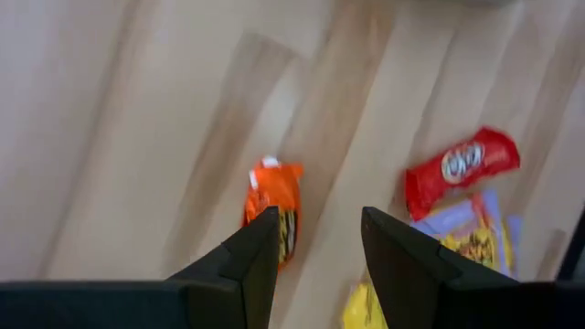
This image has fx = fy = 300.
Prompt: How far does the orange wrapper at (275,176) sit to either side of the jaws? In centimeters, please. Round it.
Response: 2 cm left to line up with the orange wrapper at (275,176).

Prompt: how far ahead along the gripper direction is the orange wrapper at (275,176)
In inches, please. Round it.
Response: About 2 in.

